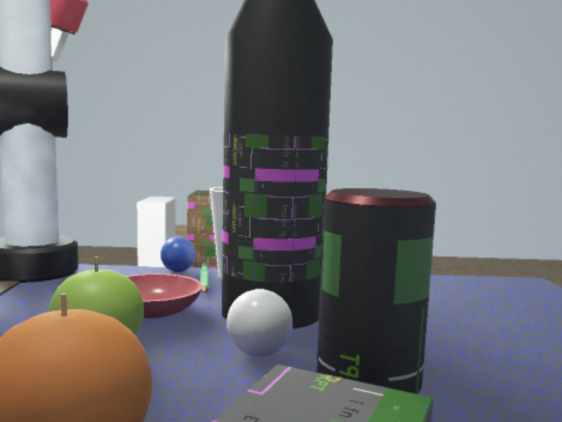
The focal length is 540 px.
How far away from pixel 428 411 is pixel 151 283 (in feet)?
1.05

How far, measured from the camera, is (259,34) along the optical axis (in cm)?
40.4

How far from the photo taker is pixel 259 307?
0.36 m

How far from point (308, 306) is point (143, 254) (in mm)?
1733

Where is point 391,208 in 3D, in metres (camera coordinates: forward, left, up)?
(0.292, -0.060, 0.002)

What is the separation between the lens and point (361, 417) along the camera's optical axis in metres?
0.24

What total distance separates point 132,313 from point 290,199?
0.14 metres

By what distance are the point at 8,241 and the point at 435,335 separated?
0.43 meters

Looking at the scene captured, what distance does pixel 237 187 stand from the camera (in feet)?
1.40

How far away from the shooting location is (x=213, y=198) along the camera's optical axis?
0.57 m

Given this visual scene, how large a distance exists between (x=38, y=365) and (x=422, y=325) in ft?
0.68

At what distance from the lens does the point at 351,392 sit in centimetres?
26.3

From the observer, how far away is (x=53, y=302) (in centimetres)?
35.4

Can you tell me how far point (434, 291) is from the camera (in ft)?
1.84

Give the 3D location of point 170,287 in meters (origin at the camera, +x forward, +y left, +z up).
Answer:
(0.502, 0.103, -0.071)

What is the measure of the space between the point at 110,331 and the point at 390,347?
154mm

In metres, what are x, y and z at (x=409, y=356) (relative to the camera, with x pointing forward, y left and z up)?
(0.308, -0.074, -0.084)

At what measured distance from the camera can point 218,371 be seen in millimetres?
352
